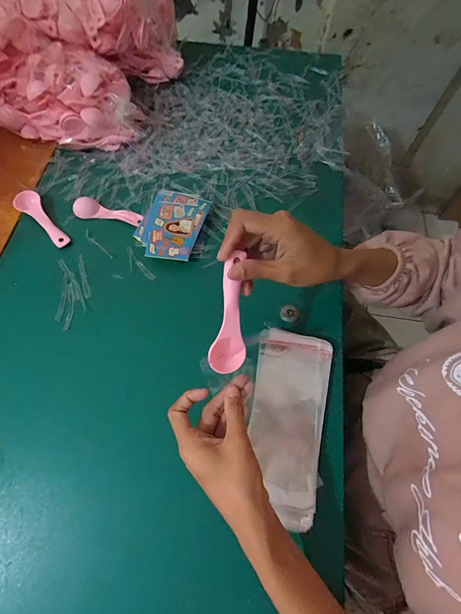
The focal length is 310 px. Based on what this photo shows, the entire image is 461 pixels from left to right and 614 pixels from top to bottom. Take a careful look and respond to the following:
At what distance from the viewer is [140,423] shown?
45.6cm

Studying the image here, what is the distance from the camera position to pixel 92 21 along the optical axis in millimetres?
480

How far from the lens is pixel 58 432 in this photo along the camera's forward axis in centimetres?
40.7

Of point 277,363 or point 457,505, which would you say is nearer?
point 457,505

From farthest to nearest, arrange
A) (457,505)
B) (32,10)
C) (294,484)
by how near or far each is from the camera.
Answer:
(32,10) > (294,484) > (457,505)

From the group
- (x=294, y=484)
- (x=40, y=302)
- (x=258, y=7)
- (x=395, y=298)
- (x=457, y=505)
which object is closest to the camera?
(x=457, y=505)

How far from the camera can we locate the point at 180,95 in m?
0.57

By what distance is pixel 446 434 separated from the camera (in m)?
0.26

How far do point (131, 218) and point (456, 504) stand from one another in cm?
47.8

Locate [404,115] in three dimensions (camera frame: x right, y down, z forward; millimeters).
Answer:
(583, -641, 1028)

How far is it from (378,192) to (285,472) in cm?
46.2

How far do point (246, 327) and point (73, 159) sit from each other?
40.3 centimetres

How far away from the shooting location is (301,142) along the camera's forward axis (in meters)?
0.51

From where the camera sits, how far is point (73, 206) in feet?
1.53

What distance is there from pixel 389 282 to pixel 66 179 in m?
0.49

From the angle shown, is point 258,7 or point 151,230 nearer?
point 151,230

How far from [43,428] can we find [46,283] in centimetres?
18.9

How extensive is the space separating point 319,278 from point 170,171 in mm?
341

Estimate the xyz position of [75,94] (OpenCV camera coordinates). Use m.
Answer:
(-0.228, -0.314, 0.454)

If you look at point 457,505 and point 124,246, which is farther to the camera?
point 124,246

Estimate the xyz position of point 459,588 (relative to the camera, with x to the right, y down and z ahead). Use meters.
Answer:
(0.165, 0.203, 0.222)

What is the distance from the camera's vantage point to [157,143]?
524mm

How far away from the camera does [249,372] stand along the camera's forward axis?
0.37 meters
